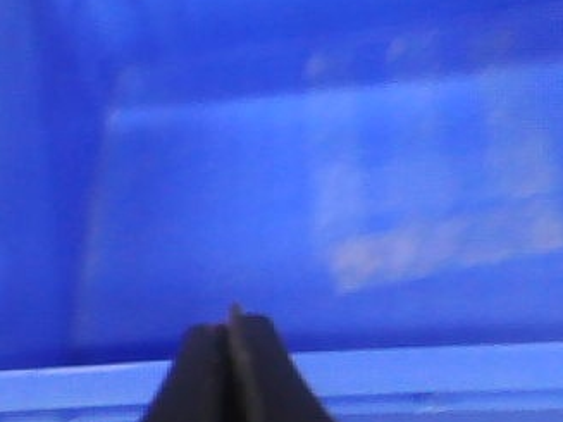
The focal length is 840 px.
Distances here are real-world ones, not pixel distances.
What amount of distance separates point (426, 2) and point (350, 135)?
100mm

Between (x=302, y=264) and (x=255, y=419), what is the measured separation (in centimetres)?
38.7

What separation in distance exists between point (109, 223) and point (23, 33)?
12.8 centimetres

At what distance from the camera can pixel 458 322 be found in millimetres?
438

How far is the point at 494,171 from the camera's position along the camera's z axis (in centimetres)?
48.2

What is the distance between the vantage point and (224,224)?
0.500m

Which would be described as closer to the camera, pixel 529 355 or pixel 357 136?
pixel 529 355

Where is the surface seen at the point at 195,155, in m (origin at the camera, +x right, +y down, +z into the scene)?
(-0.055, -0.035, 0.532)

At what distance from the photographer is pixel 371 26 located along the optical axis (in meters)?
0.551

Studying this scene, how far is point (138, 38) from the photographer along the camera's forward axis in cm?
55.9

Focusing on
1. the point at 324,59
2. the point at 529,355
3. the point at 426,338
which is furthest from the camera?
the point at 324,59

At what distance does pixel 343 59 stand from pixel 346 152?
75 mm

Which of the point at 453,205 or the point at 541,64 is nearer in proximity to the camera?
the point at 453,205

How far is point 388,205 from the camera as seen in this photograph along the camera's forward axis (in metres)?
0.484

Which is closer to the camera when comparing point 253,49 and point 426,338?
point 426,338

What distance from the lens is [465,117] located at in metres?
0.505

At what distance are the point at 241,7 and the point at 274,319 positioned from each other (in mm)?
205

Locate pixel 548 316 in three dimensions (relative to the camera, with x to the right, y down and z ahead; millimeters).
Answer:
(130, 51, 431)

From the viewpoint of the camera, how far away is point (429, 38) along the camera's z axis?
54.3 cm

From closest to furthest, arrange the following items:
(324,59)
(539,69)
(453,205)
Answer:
1. (453,205)
2. (539,69)
3. (324,59)

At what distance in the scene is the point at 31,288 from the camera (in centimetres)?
43.1

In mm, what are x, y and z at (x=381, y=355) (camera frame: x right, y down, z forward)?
(30, 44, 266)

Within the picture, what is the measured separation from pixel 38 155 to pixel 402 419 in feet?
0.842
